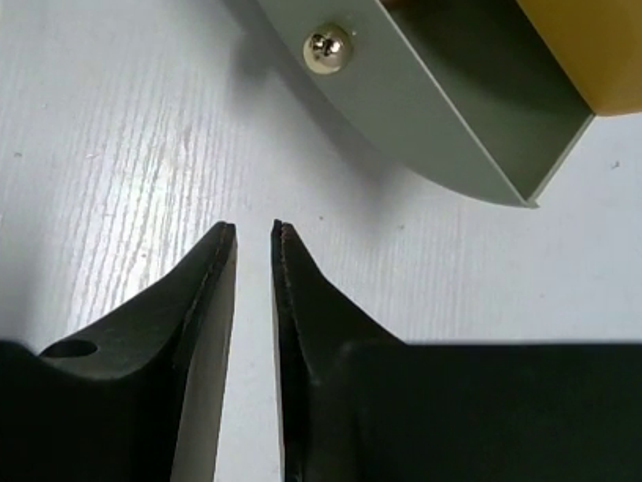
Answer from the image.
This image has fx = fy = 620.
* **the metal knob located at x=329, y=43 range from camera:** 272 mm
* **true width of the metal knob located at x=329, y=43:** 21 mm
